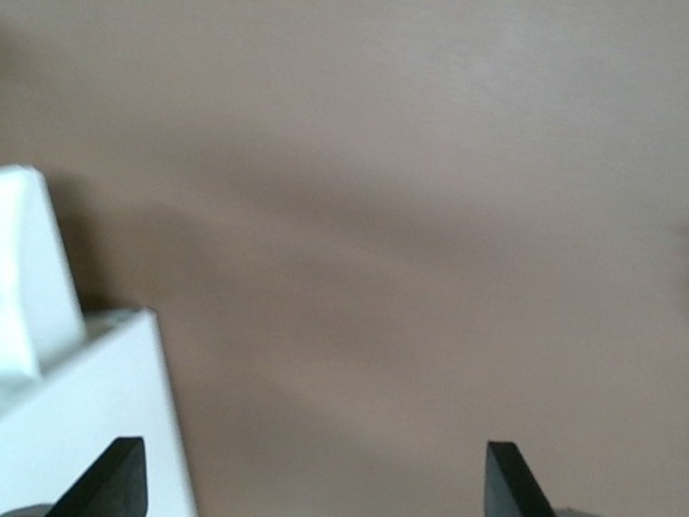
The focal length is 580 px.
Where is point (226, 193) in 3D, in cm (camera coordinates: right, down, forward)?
(-9.5, -5.3, 46.9)

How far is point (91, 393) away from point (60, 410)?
1.23 inches

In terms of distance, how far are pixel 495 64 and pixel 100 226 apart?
34.4 cm

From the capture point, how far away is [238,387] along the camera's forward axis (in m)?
0.509

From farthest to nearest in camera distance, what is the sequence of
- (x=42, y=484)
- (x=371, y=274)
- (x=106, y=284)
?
1. (x=106, y=284)
2. (x=371, y=274)
3. (x=42, y=484)

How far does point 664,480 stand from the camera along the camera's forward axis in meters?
0.476

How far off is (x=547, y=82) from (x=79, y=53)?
36.3cm

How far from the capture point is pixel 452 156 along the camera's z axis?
437 millimetres

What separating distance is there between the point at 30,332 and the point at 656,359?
1.546 feet

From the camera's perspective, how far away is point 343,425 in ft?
1.655

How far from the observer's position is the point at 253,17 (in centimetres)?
43.3

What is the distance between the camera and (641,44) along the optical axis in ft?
1.312

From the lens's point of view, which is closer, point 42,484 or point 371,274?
point 42,484

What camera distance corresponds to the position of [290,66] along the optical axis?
1.437 ft

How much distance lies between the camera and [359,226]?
460 millimetres

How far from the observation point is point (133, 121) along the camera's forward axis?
465 millimetres

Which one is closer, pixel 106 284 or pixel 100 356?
pixel 100 356

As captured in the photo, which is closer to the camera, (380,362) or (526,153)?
(526,153)

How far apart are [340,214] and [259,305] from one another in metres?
0.104

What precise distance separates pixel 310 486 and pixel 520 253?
0.279 metres

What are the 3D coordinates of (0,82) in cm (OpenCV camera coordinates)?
(-28.1, -14.4, 47.3)

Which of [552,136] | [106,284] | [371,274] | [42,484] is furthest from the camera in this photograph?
[106,284]

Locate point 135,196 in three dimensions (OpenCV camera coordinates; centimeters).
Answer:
(-17.3, -5.1, 48.0)
